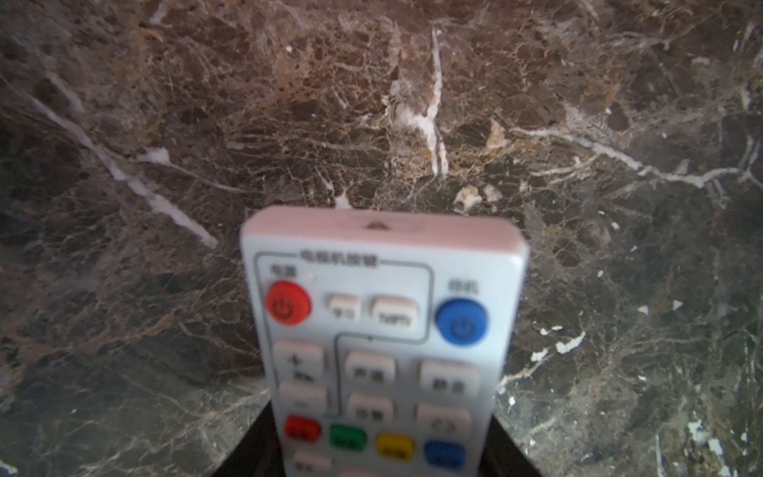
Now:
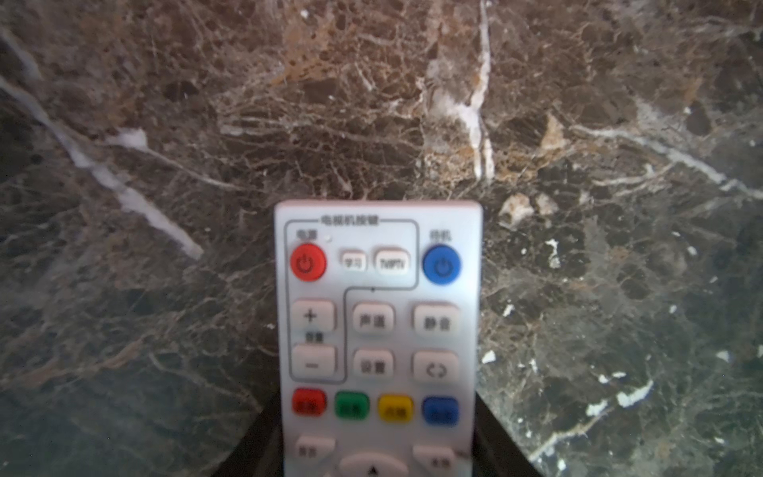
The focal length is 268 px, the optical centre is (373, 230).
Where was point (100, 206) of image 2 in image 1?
[135, 209]
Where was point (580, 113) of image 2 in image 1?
[518, 118]
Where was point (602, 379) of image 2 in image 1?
[543, 332]
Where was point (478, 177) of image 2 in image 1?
[435, 173]
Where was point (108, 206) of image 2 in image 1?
[141, 210]
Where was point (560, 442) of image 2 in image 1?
[510, 382]
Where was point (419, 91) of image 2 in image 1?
[384, 106]
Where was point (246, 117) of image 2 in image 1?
[246, 134]
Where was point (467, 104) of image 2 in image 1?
[424, 115]
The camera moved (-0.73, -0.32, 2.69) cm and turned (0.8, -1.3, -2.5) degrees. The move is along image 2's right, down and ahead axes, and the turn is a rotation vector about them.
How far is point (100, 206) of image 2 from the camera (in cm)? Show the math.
Same point in image 1: (135, 209)
Lens distortion: small
Without the rotation = (135, 209) rotated by (-0.8, 1.3, 2.5) degrees = (147, 203)
Parallax in x = 147 - 100 = 47 px
Pixels from centre = 147 - 373 = -226 px
Depth = (focal length · move right - pixels from centre · move ahead) / parallax = (268 · (-0.73) - (-226) · 2.69) / 47 = (-195.64 - (-607.94)) / 47 = 412.3 / 47 = 8.8 cm
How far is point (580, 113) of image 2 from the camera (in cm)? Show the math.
Same point in image 1: (518, 118)
Lens distortion: small, but non-square pixels can throw off triangulation
Estimated depth ≈ 12.1 cm
